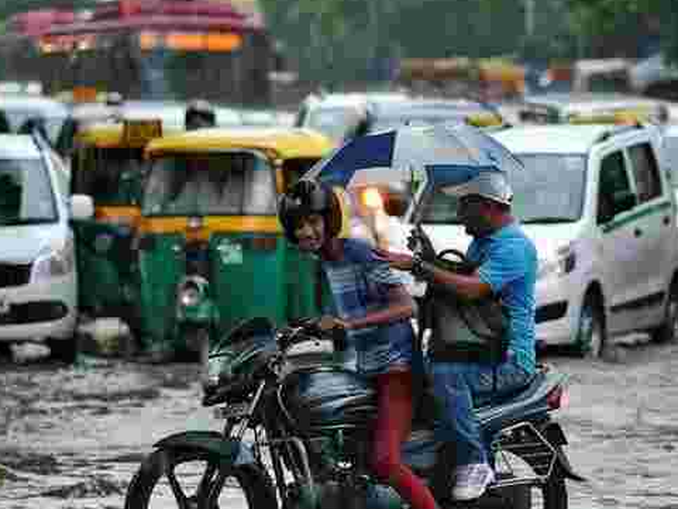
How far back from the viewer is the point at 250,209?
21120 millimetres

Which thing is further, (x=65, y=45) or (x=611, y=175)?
(x=65, y=45)

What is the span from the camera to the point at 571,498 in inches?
522

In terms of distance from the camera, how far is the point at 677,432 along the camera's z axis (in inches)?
639

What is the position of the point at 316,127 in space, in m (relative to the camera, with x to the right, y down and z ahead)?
(-0.27, -1.52, 34.37)

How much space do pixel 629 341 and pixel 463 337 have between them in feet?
41.1

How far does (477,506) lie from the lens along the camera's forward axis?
35.9 ft

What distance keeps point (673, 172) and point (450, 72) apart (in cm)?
4148

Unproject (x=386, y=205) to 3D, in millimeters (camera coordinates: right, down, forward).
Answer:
(474, -487, 28411)

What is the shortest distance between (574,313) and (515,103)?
29858 millimetres

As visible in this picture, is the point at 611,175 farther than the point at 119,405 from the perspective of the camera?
Yes

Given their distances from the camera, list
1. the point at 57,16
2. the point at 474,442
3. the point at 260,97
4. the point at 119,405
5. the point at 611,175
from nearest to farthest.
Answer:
1. the point at 474,442
2. the point at 119,405
3. the point at 611,175
4. the point at 260,97
5. the point at 57,16

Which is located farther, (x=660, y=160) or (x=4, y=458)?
(x=660, y=160)

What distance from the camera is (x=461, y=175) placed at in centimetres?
1141

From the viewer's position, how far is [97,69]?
182ft

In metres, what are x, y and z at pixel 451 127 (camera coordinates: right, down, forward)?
(0.44, -0.50, 11.28)

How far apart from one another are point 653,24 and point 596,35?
4.75ft

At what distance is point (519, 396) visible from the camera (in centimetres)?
1086

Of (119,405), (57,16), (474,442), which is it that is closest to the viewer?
(474,442)

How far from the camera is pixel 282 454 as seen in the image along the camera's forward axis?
10713mm

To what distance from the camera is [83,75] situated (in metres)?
56.9

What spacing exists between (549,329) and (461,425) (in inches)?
393

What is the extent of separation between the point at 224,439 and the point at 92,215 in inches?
478
